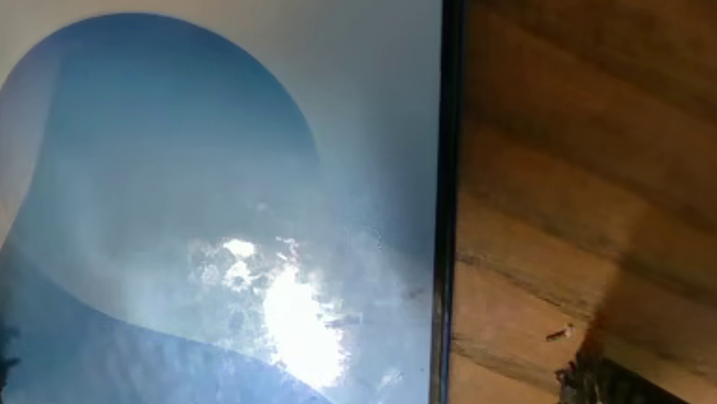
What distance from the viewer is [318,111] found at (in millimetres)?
78

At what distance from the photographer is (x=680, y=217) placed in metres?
0.089

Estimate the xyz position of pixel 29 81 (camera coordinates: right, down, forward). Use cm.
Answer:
(-4.4, -1.6, 7.6)

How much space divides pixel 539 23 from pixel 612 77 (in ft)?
0.039

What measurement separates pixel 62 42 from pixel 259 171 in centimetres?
3.1

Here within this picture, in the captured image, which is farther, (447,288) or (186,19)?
(447,288)

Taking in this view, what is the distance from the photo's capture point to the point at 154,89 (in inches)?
2.99

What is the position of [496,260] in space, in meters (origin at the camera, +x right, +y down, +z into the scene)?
(0.020, 0.008, 0.092)

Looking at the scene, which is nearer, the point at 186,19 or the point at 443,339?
the point at 186,19

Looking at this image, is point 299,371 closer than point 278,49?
No

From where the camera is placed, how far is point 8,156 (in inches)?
3.16

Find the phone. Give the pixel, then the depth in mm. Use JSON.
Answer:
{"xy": [183, 113], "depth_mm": 77}

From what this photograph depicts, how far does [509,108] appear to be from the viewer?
0.081 meters

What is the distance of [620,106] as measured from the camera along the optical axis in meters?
0.082

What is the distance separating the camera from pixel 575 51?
0.078 metres

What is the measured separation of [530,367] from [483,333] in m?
0.010

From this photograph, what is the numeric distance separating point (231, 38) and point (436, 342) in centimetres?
5.5

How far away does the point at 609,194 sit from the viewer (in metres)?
0.087
